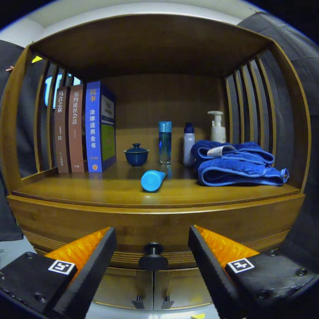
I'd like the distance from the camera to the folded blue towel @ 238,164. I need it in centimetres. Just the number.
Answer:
25.0
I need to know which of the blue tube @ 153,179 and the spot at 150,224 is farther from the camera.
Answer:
blue tube @ 153,179
